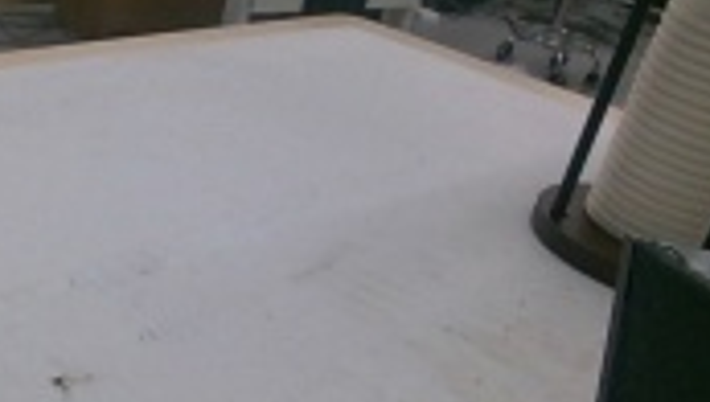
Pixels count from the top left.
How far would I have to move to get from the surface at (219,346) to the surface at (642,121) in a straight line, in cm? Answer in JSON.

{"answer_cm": 22.3}

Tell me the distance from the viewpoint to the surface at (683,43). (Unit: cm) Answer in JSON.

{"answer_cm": 39.9}

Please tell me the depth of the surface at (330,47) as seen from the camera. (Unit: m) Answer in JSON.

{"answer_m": 0.673}

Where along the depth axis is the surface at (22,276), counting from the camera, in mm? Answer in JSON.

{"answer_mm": 298}

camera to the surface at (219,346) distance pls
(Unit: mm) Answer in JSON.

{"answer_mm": 291}

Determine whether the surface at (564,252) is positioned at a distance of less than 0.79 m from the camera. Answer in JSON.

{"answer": true}

